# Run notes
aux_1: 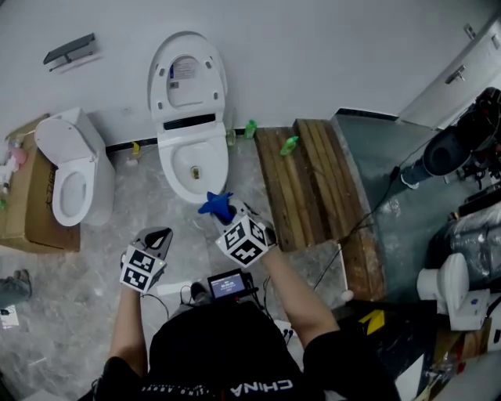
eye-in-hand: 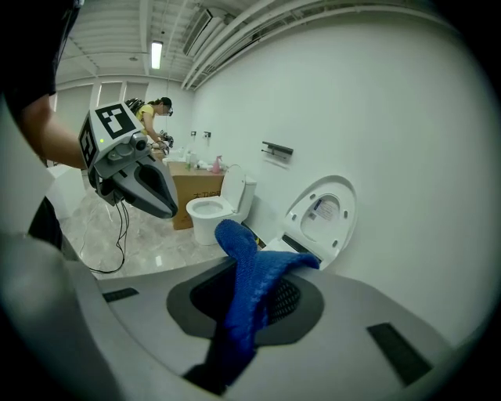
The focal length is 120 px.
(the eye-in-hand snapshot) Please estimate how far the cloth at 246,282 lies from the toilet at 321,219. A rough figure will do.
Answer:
~0.81 meters
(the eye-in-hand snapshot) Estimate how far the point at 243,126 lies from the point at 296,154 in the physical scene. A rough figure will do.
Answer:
About 0.88 meters, straight-line.
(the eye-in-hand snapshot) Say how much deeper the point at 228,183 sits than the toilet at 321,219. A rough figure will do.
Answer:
0.51 meters behind.
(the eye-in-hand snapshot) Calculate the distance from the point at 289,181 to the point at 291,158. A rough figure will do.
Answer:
Roughly 0.21 meters.
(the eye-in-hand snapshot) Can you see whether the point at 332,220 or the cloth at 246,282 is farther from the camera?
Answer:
That would be the point at 332,220.
